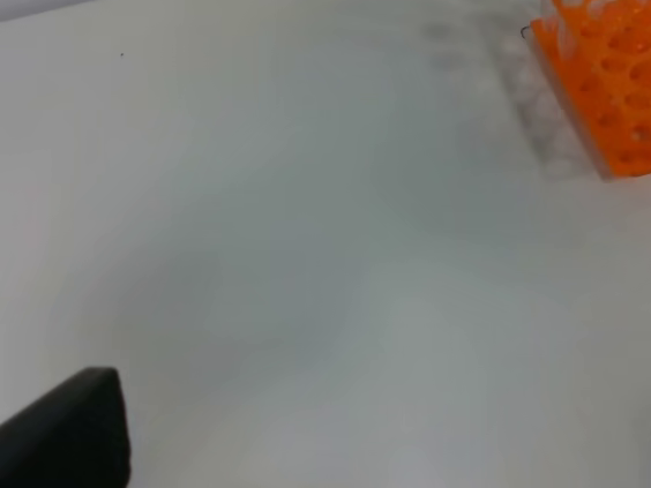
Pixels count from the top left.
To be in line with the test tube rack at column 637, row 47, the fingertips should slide 15.9 centimeters to the right.
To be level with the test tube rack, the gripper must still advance 34.2 centimeters.
